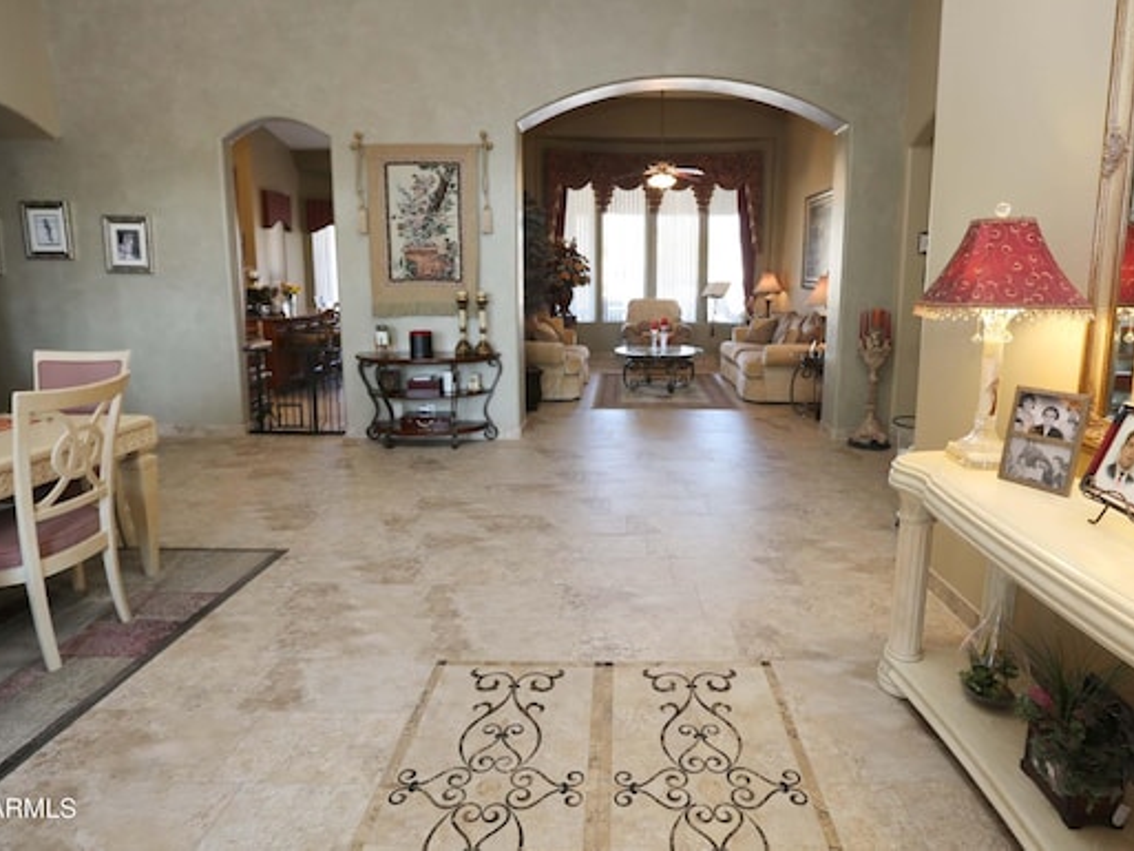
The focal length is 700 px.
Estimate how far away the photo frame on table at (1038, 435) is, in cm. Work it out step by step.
Edges: (1054, 391), (1031, 488)
Actual size ≈ 27.5 cm
Apparent size = √((1054 − 1031)² + (488 − 391)²) = 100 px
Distance from the camera = focal length × actual size / apparent size = 700 × 27.5 / 100 = 192.5 cm
